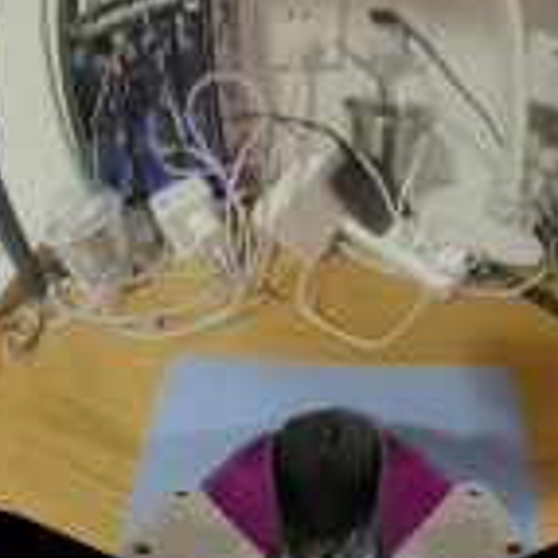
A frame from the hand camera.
- How far does the surface at 411,279 lie from the point of view of this shot? A rough figure will do.
- Depth: 28 cm.
- How much distance lies between the surface at 146,99 and the surface at 193,357, point to point? A rough figure will do.
- Straight line: 27 cm.
- Estimate the camera's range to the surface at 111,548. A rough figure will do.
- The camera is 15 cm from the surface at 111,548.
- Can you measure the surface at 251,345 to the surface at 505,40? A rough figure will do.
- Straight line: 39 cm.
